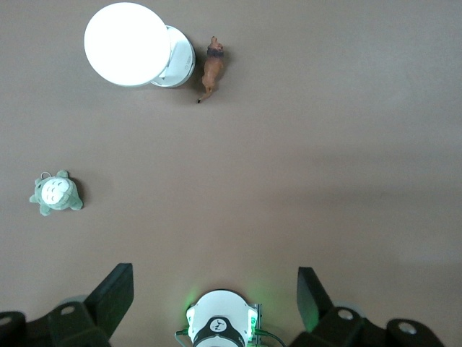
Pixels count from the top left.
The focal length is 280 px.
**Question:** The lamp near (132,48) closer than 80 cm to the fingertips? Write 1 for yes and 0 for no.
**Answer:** 1

